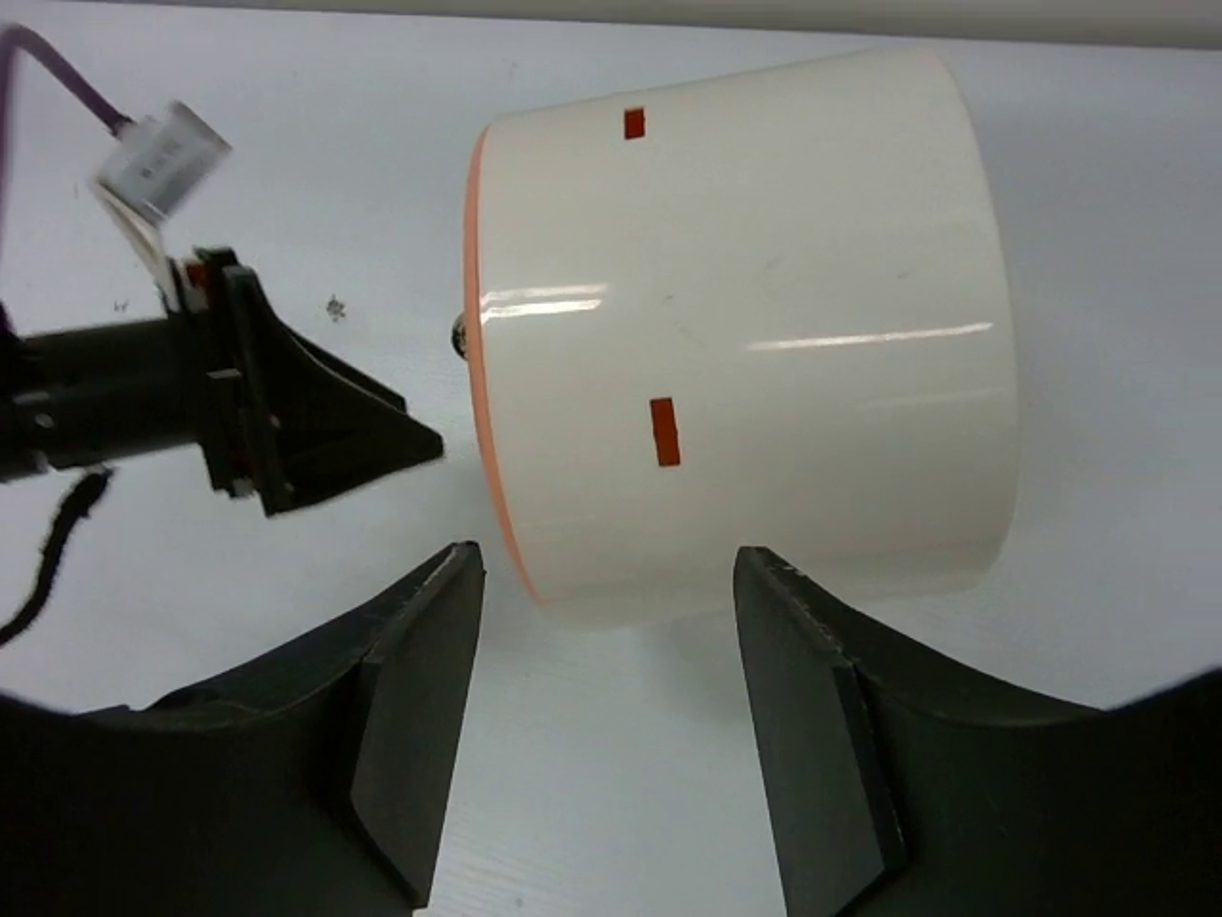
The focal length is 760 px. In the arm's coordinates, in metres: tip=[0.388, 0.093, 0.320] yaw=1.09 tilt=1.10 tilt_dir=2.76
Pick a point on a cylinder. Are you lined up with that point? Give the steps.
Cylinder: at (739, 333)
Where the gripper would land if it went straight down: (681, 596)
Offset right in the image ≈ 0.026 m
Offset up in the image ≈ 0.077 m
Image right, in the arm's axes = (cos(yaw), sin(yaw)) = (cos(1.09), sin(1.09)) = (0.462, 0.887)
Image up, in the arm's axes = (-sin(yaw), cos(yaw)) = (-0.887, 0.462)
Move = offset right × image right + offset up × image up = 0.026 × (0.462, 0.887) + 0.077 × (-0.887, 0.462) = (-0.056, 0.059) m
Goal = tip + move = (0.388, 0.093) + (-0.056, 0.059) = (0.332, 0.152) m
Distance to move = √((-0.056)² + 0.059²) = 0.081 m
Lined up (within 0.02 m)? 0.081 ≥ 0.02, so no
